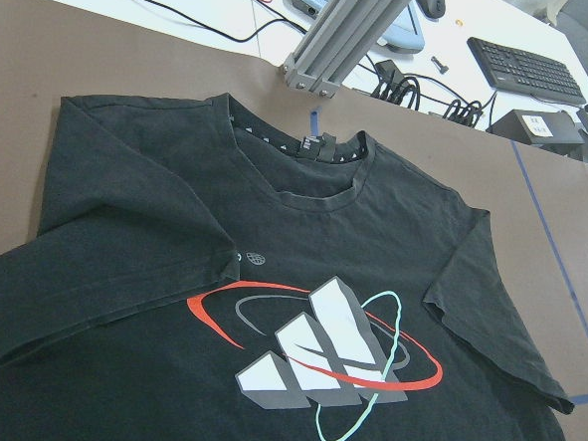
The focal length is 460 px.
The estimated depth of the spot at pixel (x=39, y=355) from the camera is 11.6 inches.
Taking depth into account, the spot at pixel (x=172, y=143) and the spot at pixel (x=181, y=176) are 1.4 inches apart.
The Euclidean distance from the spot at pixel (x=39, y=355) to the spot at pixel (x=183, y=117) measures 9.5 inches.
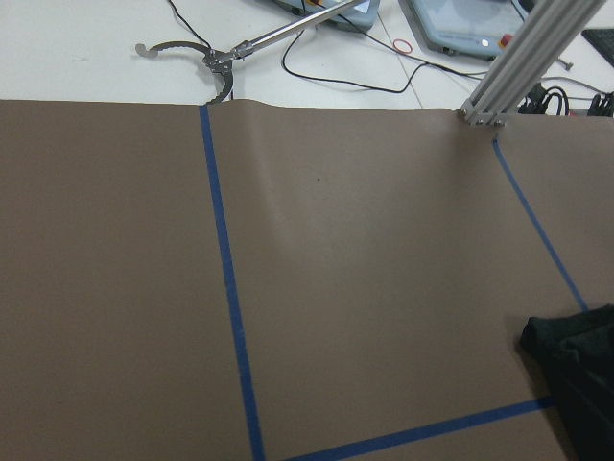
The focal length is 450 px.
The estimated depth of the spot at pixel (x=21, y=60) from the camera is 25.4 inches.
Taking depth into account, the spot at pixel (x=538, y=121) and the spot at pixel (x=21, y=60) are 30.4 inches apart.
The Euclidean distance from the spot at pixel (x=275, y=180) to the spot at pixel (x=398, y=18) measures 24.7 inches.
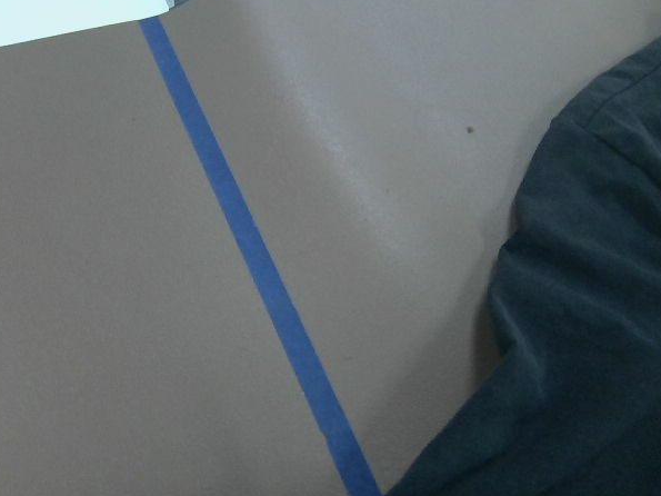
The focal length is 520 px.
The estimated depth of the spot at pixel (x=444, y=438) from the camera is 6.7 inches.
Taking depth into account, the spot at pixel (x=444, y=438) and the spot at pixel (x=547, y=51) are 8.8 inches apart.
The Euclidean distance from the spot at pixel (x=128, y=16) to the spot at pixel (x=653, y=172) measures 14.8 inches.
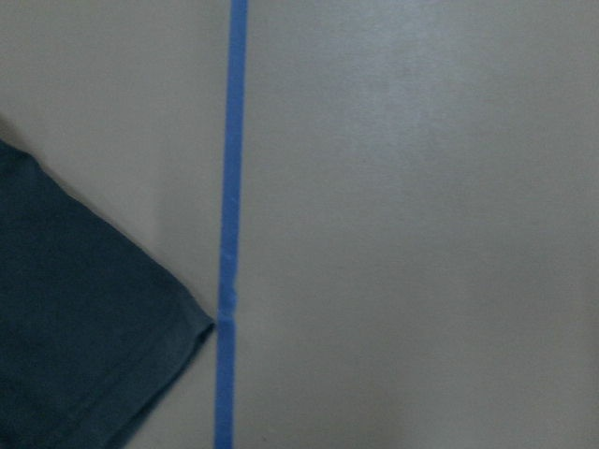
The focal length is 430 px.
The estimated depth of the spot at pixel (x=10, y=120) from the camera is 10.1 inches.
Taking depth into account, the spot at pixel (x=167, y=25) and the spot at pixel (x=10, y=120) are 4.3 inches apart.
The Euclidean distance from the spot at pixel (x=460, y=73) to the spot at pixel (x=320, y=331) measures 6.2 inches.
